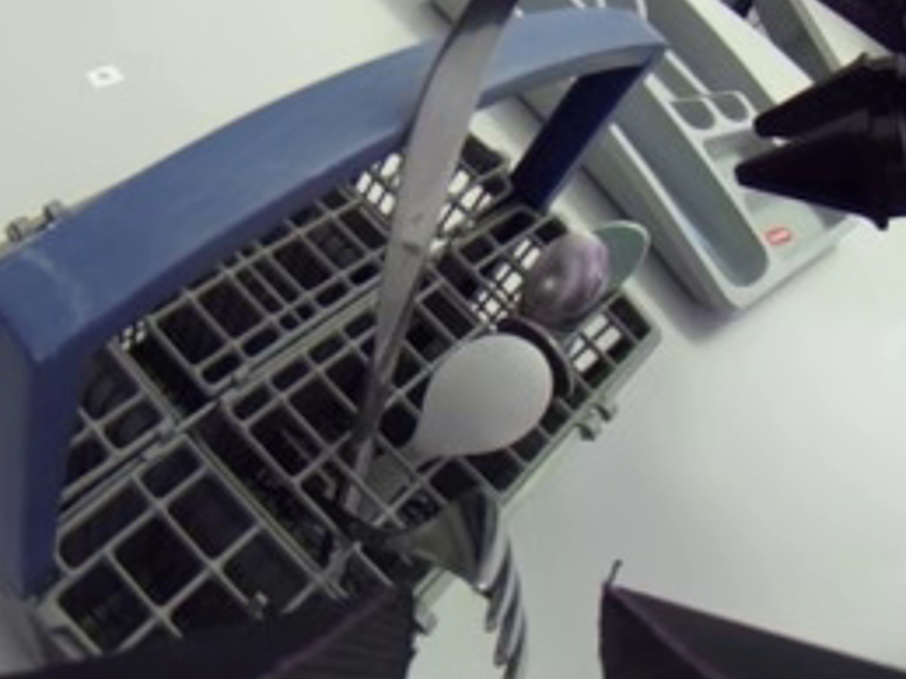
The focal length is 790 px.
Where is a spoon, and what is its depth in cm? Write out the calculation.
Position in the image: (480, 383)
Opposite edges: (422, 404), (550, 384)
Size in pixels = sqrt((550 - 422)^2 + (404 - 384)^2) = 130 px
Real size ≈ 3.4 cm
Distance from the camera = focal length * real size / size in pixels = 790 * 3.4 / 130 = 20.7 cm
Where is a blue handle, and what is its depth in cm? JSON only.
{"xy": [190, 239], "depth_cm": 10.1}
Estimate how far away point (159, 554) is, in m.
0.17
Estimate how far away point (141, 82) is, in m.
0.38
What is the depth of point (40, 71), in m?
0.35
